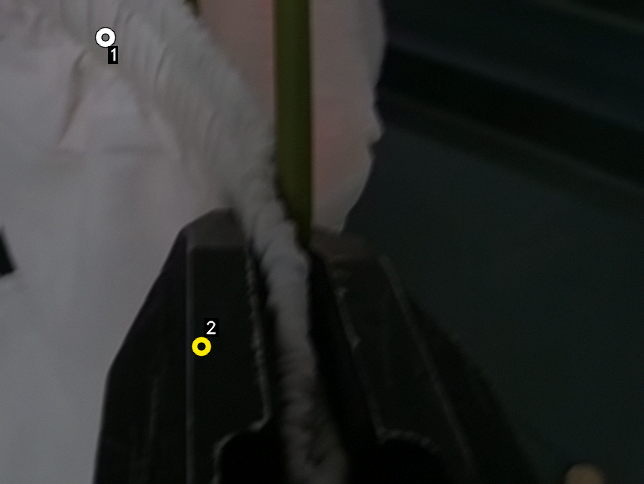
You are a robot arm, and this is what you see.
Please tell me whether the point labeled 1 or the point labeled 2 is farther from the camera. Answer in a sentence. Of the point labeled 1 and the point labeled 2, the one farther from the camera is the point labeled 1.
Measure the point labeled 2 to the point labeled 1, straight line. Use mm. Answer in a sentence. The direct distance between the point labeled 2 and the point labeled 1 works out to 68 millimeters.
